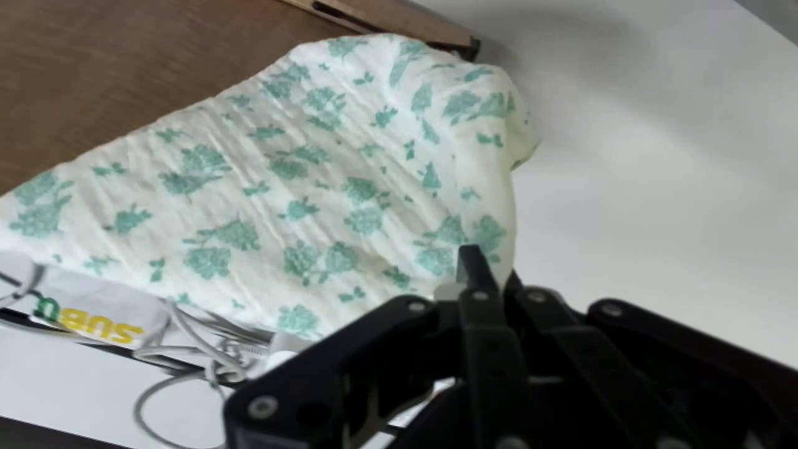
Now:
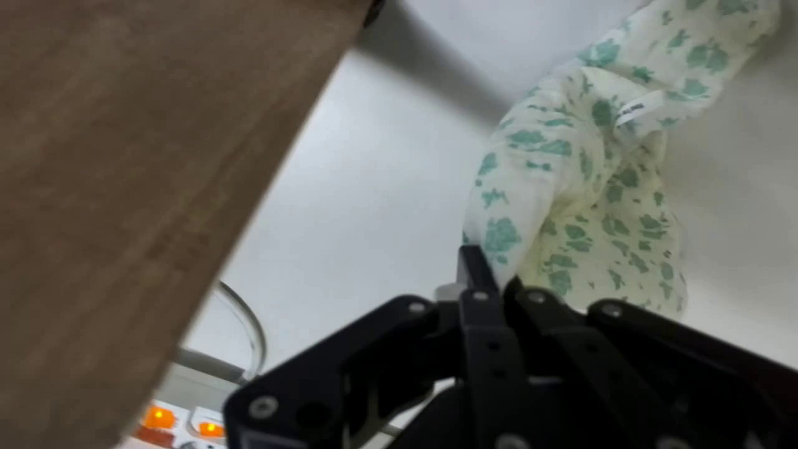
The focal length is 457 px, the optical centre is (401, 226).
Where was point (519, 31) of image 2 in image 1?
[559, 72]
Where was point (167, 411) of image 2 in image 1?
hidden
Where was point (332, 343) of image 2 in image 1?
on the gripper
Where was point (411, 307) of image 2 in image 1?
on the gripper
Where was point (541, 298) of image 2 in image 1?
on the gripper
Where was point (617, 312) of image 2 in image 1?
on the gripper
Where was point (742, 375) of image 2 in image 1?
on the gripper
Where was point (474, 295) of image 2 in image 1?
on the gripper
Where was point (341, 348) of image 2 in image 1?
on the gripper
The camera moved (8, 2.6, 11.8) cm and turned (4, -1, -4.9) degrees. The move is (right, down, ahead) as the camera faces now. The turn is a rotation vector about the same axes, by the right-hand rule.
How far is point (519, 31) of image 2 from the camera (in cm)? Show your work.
In image 1: (559, 72)
Lens distortion: small
With the camera's turn undone = (559, 72) rotated by (-4, 1, 4.9) degrees = (576, 120)
Shift in y = 120 - 31 = 89 px
Pixels from centre = 120 - 226 = -106 px
Depth = (focal length * move down - pixels from centre * move ahead) / shift = (457 * 2.6 - (-106) * 11.8) / 89 = (1188.2 - (-1250.8)) / 89 = 2439 / 89 = 27.4 cm
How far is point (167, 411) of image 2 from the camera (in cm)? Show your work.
In image 1: hidden, so can't triangulate
Depth by eye ~ 35.1 cm
